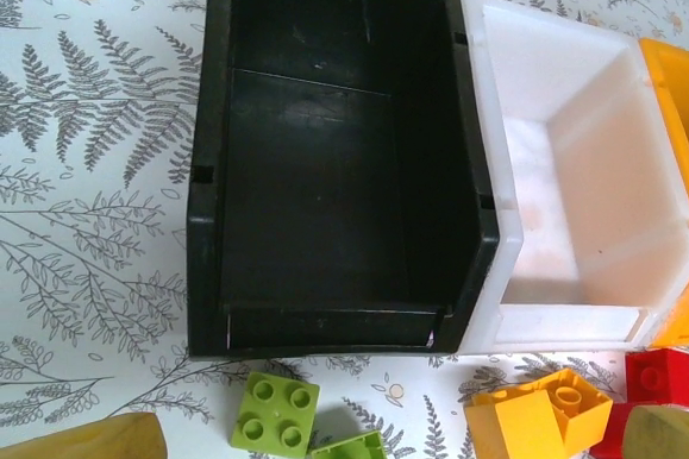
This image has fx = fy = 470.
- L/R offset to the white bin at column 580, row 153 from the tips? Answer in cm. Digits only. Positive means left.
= -13.1
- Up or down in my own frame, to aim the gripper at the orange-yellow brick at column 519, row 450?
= down
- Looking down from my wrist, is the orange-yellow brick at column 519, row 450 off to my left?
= nope
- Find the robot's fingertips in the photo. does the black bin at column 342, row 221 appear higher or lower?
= higher
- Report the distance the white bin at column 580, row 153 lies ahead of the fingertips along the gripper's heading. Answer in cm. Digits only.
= 24.7
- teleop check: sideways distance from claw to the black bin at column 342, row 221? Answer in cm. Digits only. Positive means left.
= +2.6
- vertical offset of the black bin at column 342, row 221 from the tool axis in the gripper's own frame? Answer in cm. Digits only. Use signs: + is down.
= +2.0
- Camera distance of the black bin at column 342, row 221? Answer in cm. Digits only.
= 25.6
